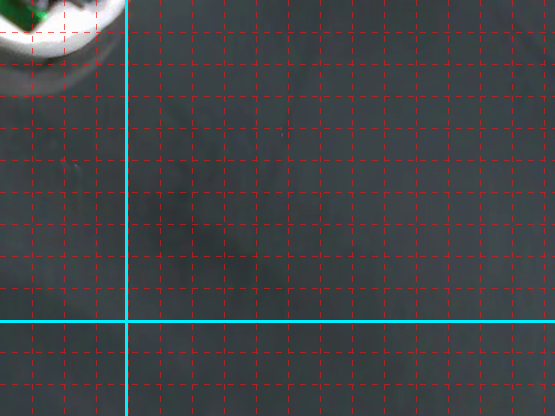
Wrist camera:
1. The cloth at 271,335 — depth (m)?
0.403 meters
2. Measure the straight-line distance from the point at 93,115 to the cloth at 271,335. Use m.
0.136 meters
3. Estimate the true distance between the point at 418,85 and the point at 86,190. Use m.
0.282 meters
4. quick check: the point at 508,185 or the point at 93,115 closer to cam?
the point at 93,115
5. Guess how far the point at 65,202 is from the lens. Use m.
0.345 meters
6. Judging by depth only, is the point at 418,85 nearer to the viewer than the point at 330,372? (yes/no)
no
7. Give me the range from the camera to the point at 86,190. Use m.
0.354 meters
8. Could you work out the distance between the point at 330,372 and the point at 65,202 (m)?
0.166 meters
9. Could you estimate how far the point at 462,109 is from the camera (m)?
0.592 meters
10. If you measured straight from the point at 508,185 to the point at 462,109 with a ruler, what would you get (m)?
0.065 meters
